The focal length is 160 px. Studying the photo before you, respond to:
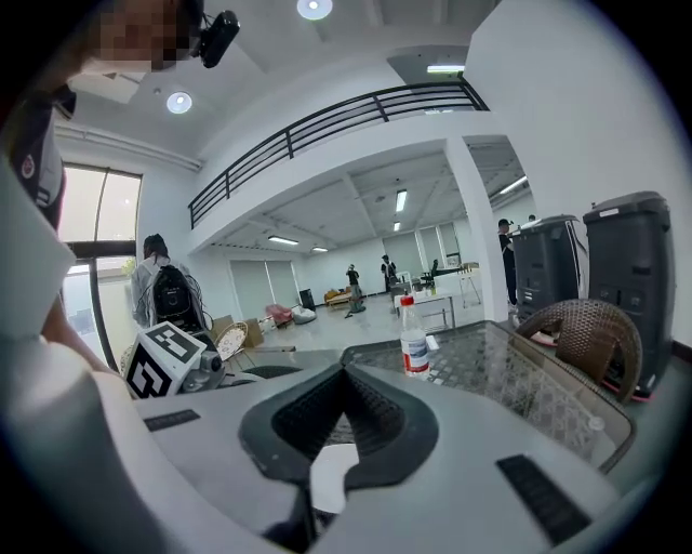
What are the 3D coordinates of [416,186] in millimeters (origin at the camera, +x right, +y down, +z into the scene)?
(1492, -1995, 3034)

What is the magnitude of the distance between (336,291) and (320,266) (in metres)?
0.99

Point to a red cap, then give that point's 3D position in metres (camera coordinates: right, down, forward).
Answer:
(408, 301), at (0.139, 0.047, 0.354)

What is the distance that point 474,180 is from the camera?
1.39 m

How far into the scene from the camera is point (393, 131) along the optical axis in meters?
1.52

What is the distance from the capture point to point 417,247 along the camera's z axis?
4899mm

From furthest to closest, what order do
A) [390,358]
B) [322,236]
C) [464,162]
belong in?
[322,236], [464,162], [390,358]

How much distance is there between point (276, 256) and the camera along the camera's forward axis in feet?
17.10

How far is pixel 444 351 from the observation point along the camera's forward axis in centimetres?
45.1

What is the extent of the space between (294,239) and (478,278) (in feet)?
15.87

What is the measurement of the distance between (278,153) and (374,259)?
12.343 ft

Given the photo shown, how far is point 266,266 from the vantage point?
4.85 m

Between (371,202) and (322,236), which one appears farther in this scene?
(322,236)

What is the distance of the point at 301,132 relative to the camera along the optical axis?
193.8 cm

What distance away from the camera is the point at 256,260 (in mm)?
4485

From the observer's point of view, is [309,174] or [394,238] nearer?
[309,174]

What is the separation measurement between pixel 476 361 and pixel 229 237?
4.23 metres

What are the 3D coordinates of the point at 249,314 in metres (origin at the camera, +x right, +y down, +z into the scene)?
(-2.580, 0.895, 3.920)

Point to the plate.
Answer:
[327,479]
